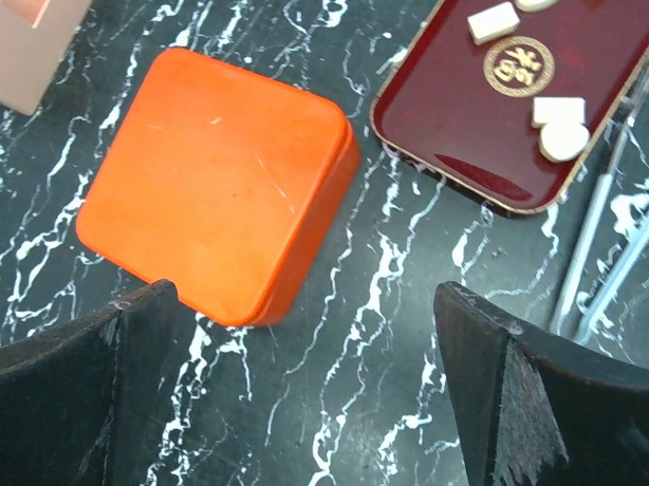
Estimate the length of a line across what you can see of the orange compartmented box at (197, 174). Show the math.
True size ~ 19.3 cm
Endpoints: (117, 135), (323, 236)
Size in the image = sqrt((323 - 117)**2 + (236 - 135)**2) = 229 px
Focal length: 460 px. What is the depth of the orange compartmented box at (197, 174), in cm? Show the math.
Distance from the camera = focal length * true size / size in the image = 460 * 19.3 / 229 = 38.8 cm
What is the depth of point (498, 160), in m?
0.378
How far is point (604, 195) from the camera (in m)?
0.348
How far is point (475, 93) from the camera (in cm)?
39.2
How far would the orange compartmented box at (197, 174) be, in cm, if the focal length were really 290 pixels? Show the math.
Distance from the camera = focal length * true size / size in the image = 290 * 19.3 / 229 = 24.4 cm
